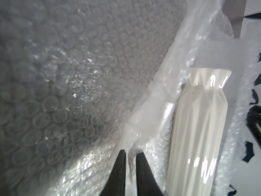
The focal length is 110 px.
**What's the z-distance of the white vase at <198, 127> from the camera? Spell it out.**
thirteen centimetres

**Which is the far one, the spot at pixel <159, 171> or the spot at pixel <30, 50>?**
the spot at pixel <159, 171>

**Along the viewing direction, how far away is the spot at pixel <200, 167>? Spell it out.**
thirteen centimetres

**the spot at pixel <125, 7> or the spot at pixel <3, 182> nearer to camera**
the spot at pixel <3, 182>

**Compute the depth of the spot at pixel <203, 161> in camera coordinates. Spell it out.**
thirteen centimetres

